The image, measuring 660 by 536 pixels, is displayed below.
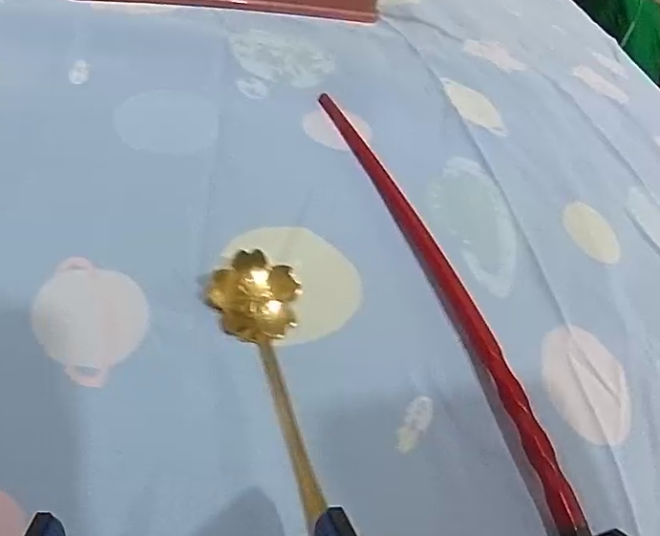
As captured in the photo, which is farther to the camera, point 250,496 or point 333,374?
point 333,374

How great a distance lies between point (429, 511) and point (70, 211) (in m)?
0.147

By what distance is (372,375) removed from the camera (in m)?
0.175

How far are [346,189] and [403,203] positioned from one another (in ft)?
0.075

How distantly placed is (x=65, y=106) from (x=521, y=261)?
0.636ft

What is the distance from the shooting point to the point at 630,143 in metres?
0.346

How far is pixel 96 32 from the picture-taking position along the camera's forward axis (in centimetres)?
25.7

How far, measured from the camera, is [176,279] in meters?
0.177

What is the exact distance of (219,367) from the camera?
0.532ft

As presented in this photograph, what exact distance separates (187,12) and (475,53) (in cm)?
17.6

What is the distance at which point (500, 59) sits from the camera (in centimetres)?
35.7

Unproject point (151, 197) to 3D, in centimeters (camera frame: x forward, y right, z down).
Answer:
(19.6, -6.1, -2.5)

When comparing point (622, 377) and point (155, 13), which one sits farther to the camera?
point (155, 13)

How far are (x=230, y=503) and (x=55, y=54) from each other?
0.213m

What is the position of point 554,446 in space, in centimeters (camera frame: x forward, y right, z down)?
(18.1, 7.8, 5.5)

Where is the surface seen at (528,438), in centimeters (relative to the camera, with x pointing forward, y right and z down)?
(17.7, 6.6, 5.1)

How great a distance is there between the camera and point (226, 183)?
0.689 ft

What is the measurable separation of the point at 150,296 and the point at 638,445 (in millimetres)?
182

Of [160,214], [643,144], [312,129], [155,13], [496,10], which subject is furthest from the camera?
[496,10]

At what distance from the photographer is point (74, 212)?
18.3 cm

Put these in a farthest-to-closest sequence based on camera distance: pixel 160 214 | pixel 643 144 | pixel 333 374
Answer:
1. pixel 643 144
2. pixel 160 214
3. pixel 333 374

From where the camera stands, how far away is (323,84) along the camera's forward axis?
27.1 centimetres

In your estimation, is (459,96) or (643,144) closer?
(459,96)
